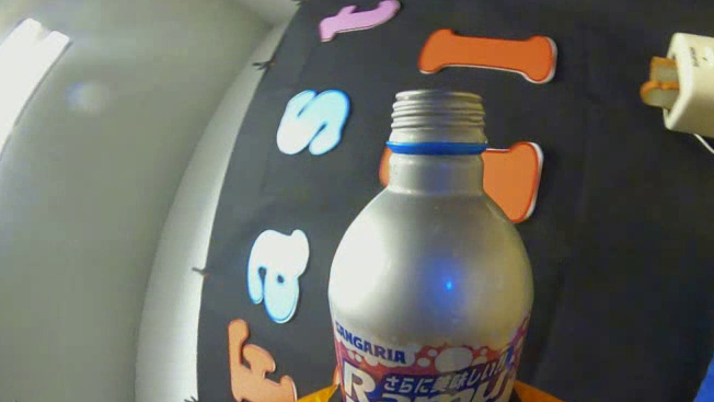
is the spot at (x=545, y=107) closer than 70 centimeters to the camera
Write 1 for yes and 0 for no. 1
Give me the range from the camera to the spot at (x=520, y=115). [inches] About 20.3 inches
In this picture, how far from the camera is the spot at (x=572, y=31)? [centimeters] About 46.3 centimeters
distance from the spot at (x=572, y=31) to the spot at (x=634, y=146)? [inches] About 10.4 inches
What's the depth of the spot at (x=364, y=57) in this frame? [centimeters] About 73.2 centimeters
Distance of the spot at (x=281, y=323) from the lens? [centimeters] About 64.7 centimeters
